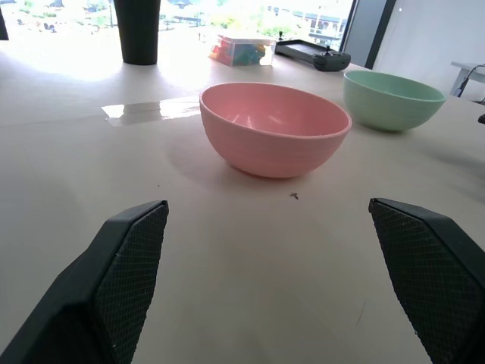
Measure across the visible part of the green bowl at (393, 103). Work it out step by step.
Actual size ≈ 11.0 cm
Endpoints: (344, 91), (433, 114)
Apparent size = √((433 − 344)² + (114 − 91)²) = 92 px
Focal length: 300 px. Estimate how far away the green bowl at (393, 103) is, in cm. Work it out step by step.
Depth = focal length × actual size ÷ apparent size = 300 × 11.0 ÷ 92 = 35.9 cm
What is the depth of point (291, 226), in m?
0.206
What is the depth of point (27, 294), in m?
0.137
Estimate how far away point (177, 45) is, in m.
0.678
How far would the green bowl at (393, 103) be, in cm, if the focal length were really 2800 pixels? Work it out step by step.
Depth = focal length × actual size ÷ apparent size = 2800 × 11.0 ÷ 92 = 334.8 cm
